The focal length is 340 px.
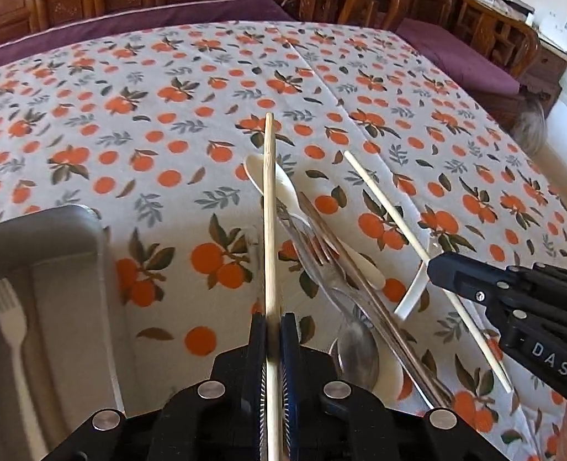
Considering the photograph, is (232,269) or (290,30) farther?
(290,30)

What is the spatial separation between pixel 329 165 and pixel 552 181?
1754 millimetres

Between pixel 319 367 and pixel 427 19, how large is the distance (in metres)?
1.656

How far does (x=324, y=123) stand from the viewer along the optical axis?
37.4 cm

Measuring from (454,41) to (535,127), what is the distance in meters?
0.723

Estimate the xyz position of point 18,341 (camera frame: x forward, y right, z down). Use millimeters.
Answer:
(176, -186, 77)

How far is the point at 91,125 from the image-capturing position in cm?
32.8

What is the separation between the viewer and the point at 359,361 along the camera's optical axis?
0.197 m

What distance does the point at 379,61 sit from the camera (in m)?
0.529

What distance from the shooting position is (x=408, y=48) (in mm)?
613

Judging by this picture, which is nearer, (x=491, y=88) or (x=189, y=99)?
(x=189, y=99)

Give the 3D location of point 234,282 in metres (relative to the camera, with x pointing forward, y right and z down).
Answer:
(0.239, -0.035, 0.037)

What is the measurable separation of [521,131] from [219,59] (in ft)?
5.299

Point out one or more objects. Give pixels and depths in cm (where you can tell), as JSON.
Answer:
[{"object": "chopstick", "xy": [269, 216]}, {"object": "worktop", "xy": [110, 129], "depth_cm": 32.7}]

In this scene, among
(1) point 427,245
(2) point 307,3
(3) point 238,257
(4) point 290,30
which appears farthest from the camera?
(2) point 307,3

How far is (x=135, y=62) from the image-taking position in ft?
1.403

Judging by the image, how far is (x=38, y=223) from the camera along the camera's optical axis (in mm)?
191

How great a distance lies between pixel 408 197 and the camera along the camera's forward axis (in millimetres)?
319
